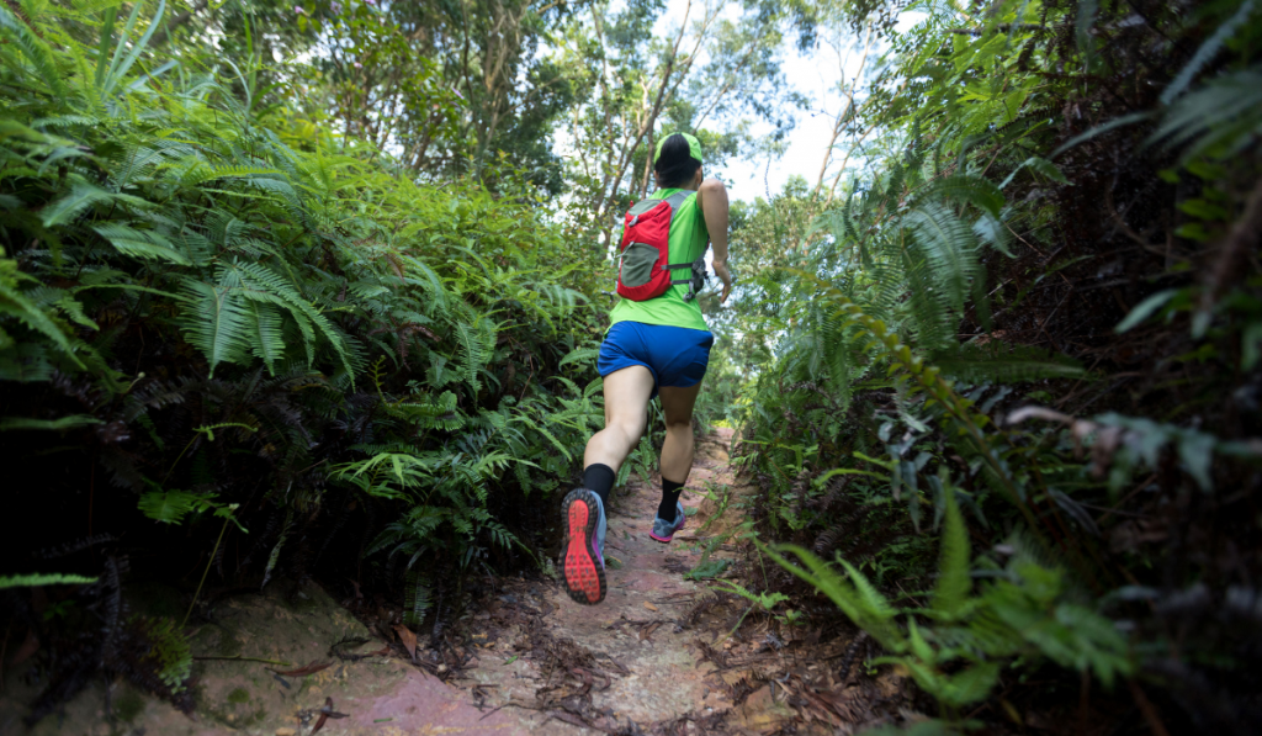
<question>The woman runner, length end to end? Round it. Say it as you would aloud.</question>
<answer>five feet</answer>
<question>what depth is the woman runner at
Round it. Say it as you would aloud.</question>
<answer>seven feet</answer>
